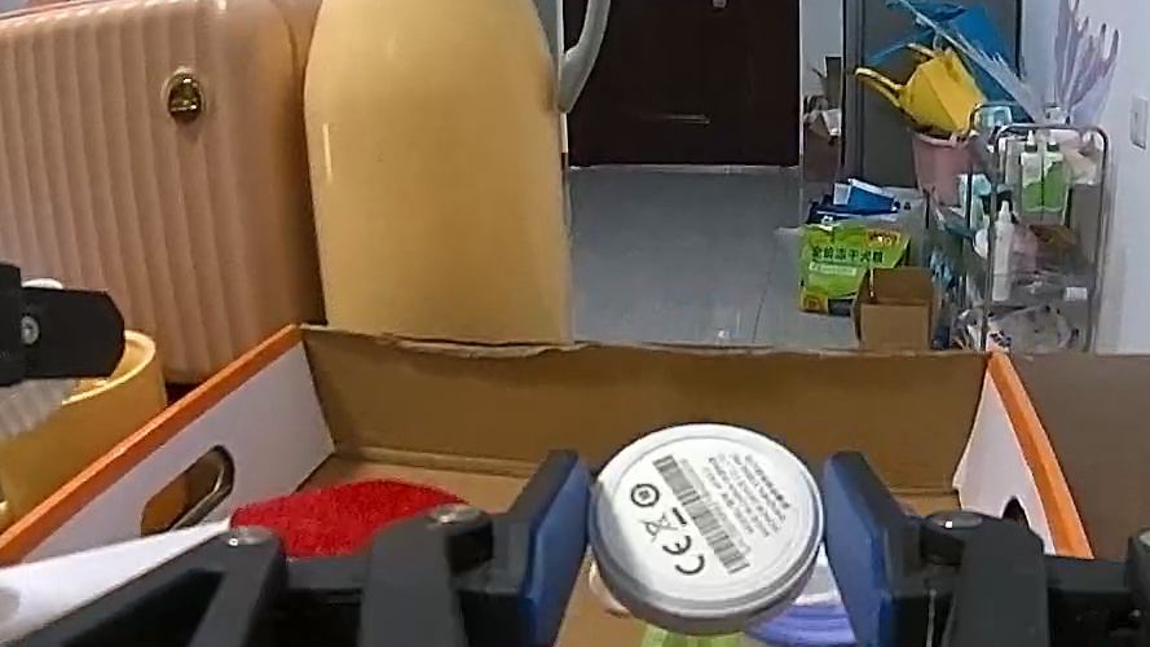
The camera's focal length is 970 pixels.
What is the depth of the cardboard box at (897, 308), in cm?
223.9
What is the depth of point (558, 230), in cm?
52.3
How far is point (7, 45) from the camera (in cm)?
45.7
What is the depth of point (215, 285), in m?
0.48
